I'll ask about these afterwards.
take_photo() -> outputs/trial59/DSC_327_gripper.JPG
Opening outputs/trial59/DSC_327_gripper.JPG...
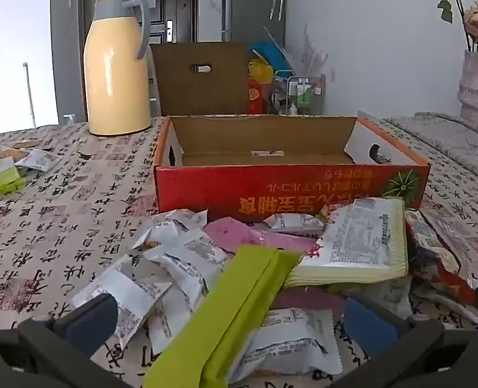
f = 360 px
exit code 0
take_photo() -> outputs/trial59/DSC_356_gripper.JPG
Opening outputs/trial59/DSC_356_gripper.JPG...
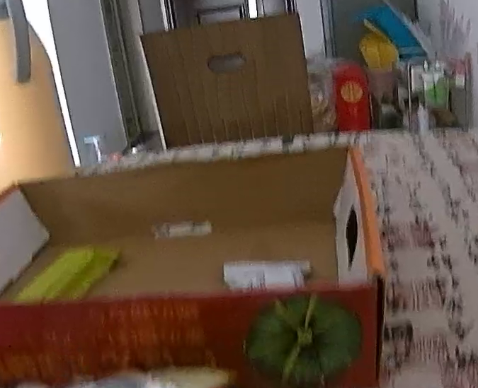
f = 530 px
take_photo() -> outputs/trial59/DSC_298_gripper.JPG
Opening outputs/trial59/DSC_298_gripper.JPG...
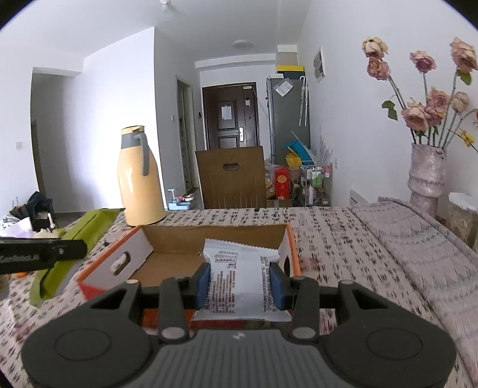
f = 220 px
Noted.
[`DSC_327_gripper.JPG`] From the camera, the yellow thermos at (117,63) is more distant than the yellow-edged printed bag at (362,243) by 0.382 metres.
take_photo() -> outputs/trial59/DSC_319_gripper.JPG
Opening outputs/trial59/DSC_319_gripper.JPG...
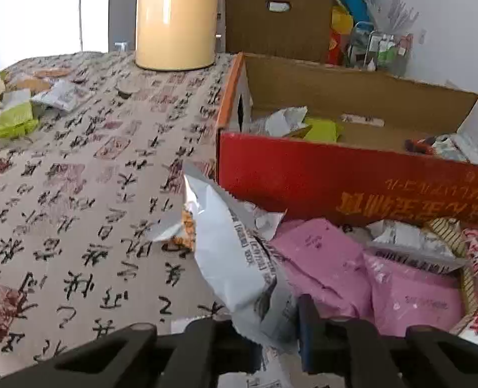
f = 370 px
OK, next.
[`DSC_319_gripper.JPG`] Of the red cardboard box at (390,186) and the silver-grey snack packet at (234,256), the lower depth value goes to the silver-grey snack packet.
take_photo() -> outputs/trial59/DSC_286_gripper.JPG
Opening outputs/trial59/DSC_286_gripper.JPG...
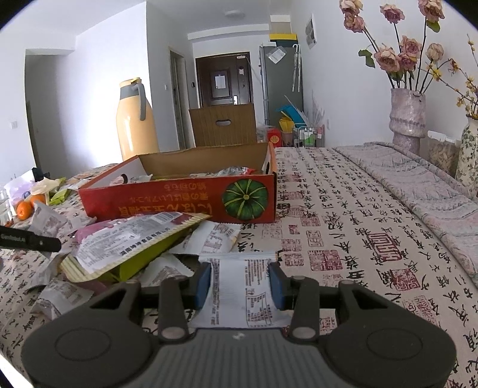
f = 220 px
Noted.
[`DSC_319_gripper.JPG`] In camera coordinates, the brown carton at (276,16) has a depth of 1.132 metres.
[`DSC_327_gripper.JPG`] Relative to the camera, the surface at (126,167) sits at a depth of 0.534 metres.
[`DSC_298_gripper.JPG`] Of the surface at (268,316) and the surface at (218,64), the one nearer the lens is the surface at (268,316).
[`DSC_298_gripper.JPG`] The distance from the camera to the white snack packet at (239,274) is 0.122 metres.
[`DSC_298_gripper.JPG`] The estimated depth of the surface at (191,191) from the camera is 3.754 metres.
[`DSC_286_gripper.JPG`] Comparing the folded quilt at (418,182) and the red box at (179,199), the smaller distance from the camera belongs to the red box.
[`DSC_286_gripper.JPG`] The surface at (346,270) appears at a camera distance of 0.202 metres.
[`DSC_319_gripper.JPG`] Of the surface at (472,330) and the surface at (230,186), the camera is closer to the surface at (472,330).
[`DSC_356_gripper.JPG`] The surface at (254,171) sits 0.452 metres from the camera.
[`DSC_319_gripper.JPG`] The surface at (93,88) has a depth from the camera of 0.497 metres.
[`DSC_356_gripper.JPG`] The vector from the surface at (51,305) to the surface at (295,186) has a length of 0.252 metres.
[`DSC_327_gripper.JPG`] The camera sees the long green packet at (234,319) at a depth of 0.208 metres.
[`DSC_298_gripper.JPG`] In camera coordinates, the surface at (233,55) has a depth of 3.629 metres.
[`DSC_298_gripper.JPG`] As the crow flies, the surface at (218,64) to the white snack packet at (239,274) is 4.895 metres.
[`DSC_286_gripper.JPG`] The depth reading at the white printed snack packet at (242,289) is 0.113 metres.
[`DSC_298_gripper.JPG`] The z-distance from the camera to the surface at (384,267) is 0.361 metres.
